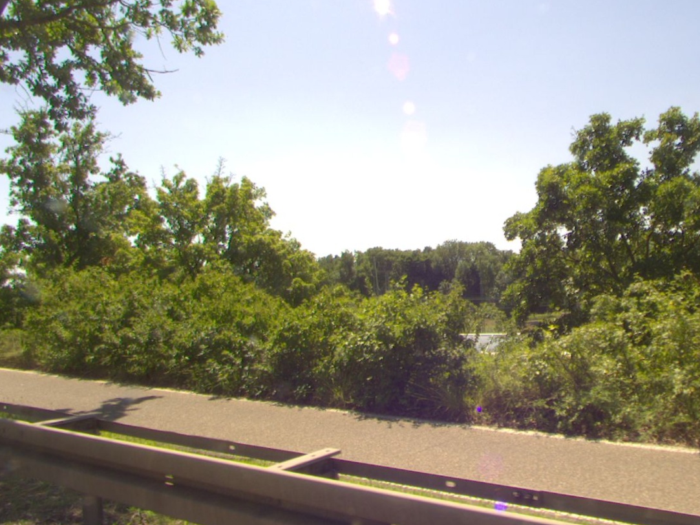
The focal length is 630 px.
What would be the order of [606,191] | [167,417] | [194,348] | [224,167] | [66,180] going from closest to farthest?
[167,417] < [194,348] < [606,191] < [224,167] < [66,180]

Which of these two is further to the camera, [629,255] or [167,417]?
[629,255]

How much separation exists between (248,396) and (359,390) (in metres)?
1.81

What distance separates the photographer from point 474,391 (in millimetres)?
6835

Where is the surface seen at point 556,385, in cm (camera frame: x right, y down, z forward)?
(210, 121, 621)

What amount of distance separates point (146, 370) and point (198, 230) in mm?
6133

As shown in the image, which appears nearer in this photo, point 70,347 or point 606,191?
point 606,191

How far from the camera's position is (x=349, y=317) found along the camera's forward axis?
824 centimetres

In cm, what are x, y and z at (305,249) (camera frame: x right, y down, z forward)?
(-108, -30, 1666)

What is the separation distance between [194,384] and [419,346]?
4.07 meters

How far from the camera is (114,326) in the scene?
11.6 metres

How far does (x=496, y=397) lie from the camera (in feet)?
20.9

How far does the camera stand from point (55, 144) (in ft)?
64.7

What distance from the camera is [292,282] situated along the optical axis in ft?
52.8

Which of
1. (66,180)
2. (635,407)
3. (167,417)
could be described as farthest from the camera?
(66,180)

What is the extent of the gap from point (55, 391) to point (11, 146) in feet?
40.0

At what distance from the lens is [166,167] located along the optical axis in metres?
15.3

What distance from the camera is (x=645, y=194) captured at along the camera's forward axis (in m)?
11.3

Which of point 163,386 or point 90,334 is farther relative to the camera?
point 90,334

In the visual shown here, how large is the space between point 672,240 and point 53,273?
14.0m

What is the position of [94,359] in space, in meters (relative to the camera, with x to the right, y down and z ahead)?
(-4.21, 1.58, 11.38)

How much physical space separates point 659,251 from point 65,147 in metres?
16.0

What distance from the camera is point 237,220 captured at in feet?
49.7
